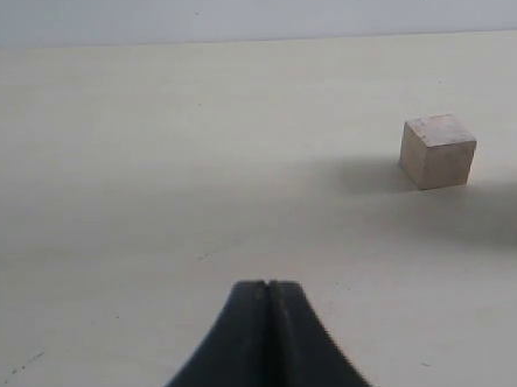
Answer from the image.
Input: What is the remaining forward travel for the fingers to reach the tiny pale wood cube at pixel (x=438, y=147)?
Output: 295 millimeters
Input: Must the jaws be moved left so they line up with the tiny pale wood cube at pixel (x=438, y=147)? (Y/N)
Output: N
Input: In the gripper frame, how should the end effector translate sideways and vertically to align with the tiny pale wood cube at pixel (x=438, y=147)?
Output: 122 millimeters to the right, then 58 millimeters down
